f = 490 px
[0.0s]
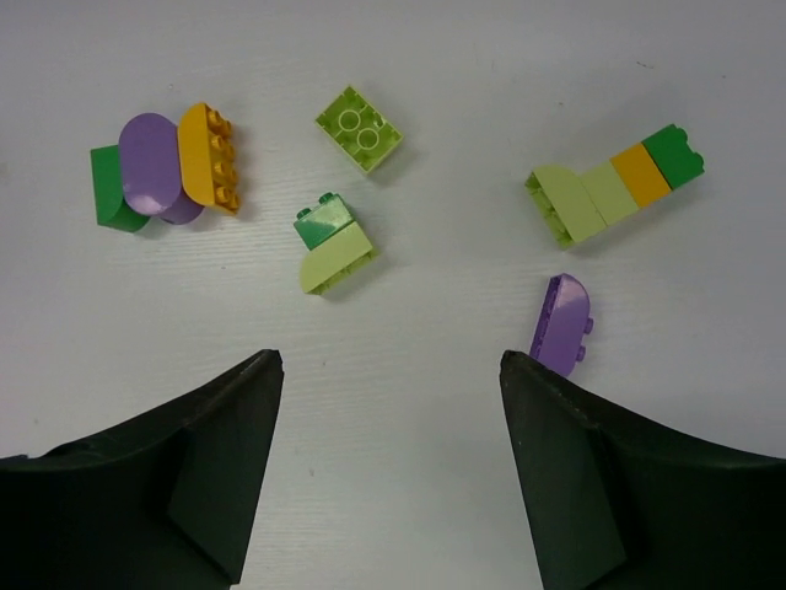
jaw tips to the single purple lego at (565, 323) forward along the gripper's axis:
7 centimeters.
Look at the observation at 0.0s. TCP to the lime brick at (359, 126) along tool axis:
18 centimeters.
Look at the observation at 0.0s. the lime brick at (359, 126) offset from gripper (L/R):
Left: 2 centimeters.
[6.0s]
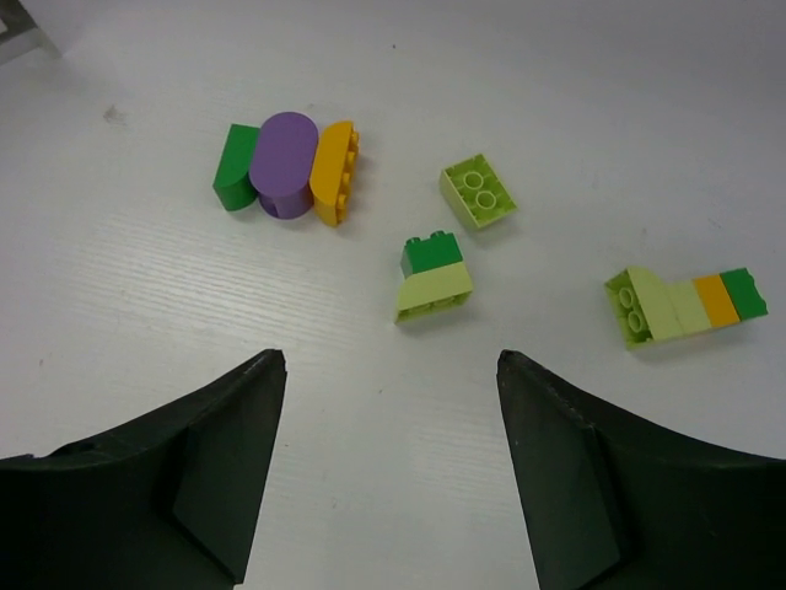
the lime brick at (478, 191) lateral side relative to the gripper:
Right.
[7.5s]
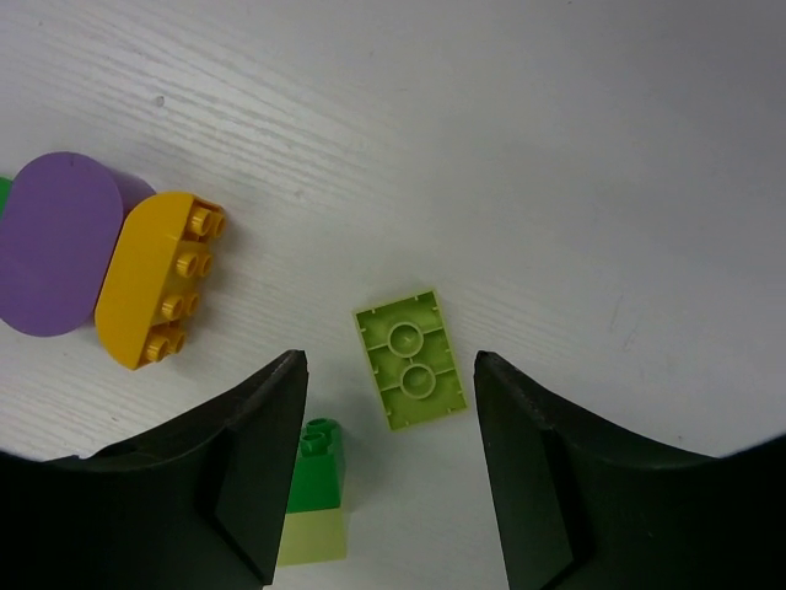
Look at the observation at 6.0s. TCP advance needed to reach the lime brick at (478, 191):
18 centimeters.
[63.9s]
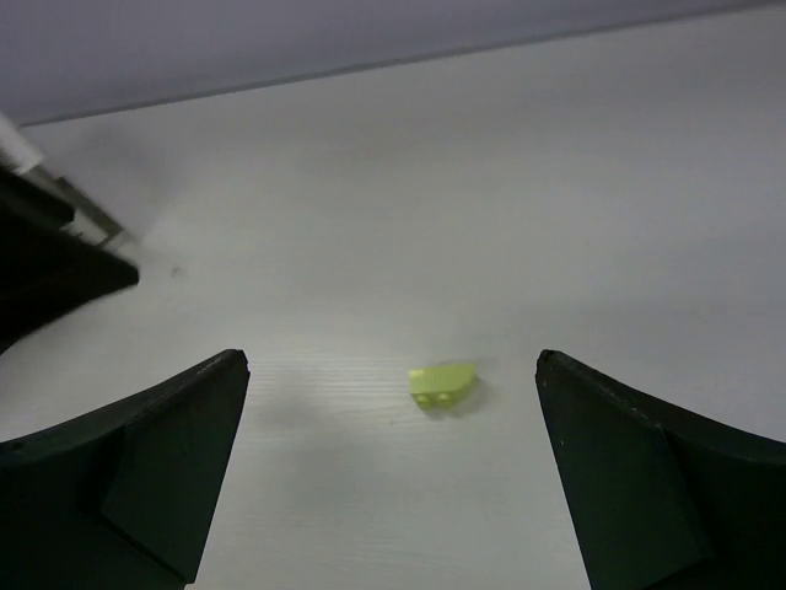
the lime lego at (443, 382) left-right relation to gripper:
Right.
